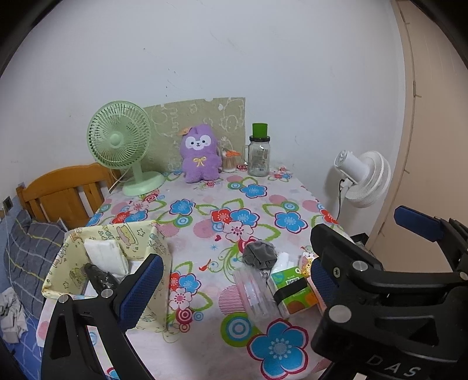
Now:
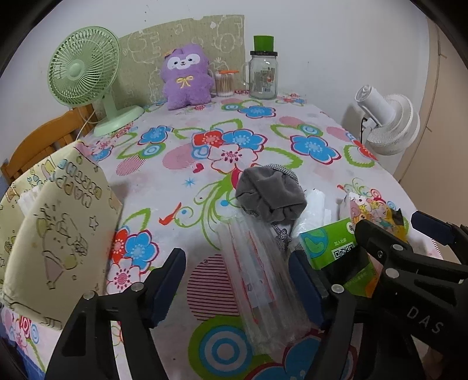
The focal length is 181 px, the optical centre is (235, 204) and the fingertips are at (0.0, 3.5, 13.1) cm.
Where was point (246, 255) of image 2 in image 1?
[247, 284]
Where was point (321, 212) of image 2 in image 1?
[286, 263]
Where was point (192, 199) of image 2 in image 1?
[216, 257]
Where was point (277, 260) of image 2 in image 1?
[262, 285]
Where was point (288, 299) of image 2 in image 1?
[267, 302]
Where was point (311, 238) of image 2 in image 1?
[276, 276]
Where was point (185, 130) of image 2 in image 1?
[203, 206]
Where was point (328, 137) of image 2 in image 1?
[302, 211]
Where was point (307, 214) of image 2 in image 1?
[277, 264]
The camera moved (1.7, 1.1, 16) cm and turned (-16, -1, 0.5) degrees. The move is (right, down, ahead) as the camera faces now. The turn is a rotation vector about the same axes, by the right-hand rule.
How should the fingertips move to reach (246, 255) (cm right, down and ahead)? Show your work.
Match in image 1: (247, 284)
Lens distortion: too large to triangulate
Estimated depth: about 13.5 cm
Right of the camera: about 0.8 cm
Down from the camera: about 4.0 cm
Offset = (right, down, depth) - fingertips = (0.8, 4.0, 13.5) - (0.0, 3.5, 13.1) = (0.8, 0.5, 0.4) cm
Is that point where the fingertips would close? yes
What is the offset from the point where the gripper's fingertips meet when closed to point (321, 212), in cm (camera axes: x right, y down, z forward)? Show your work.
Match in image 1: (286, 263)
Lens distortion: small
With the camera's turn undone = (286, 263) rotated by (16, 1, -0.5) degrees = (287, 210)
Shift in x = 287 - 321 = -34 px
Pixels from centre = 287 - 235 = 52 px
Depth = (focal length * move right - pixels from centre * move ahead) / shift = (181 * 1.7 - 52 * 16) / (-34) = (307.7 - 832) / (-34) = -524.3 / (-34) = 15.4 cm
Right of the camera: about 8.0 cm
Down from the camera: about 0.7 cm
Offset = (right, down, depth) - fingertips = (8.0, 0.7, 15.4) - (0.0, 3.5, 13.1) = (8.0, -2.8, 2.3) cm
Is that point where the fingertips would close? no
